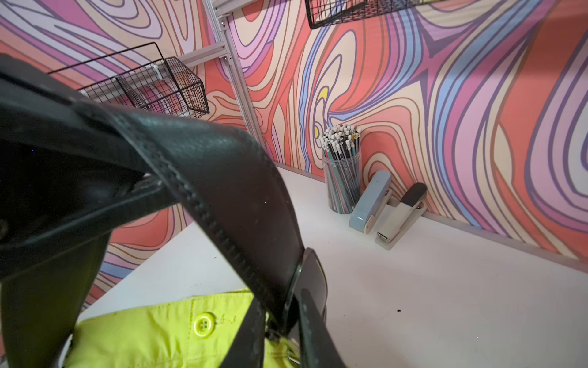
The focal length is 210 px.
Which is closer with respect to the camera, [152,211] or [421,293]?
[152,211]

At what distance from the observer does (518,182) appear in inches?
13.80

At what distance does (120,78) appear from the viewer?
454 mm

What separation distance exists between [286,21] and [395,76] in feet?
0.909

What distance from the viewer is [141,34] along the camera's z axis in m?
0.488

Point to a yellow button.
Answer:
(204, 323)

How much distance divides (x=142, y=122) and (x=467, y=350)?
0.444 metres

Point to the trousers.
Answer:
[143, 334]

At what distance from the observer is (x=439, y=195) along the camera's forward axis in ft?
1.464

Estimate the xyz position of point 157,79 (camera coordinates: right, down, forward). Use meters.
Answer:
(-0.319, -0.243, 0.517)

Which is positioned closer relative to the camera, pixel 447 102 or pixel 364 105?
pixel 447 102

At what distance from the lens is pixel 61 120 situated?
64 mm

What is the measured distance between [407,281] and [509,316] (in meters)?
0.130

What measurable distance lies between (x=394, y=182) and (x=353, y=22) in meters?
0.333

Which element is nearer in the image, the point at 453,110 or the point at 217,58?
the point at 453,110

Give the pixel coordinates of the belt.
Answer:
(229, 197)

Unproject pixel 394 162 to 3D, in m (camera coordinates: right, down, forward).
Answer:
(0.259, -0.045, 0.479)

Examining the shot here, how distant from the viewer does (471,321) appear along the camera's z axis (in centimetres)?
31.0

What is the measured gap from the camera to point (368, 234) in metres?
0.458

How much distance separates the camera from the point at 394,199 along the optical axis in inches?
20.38
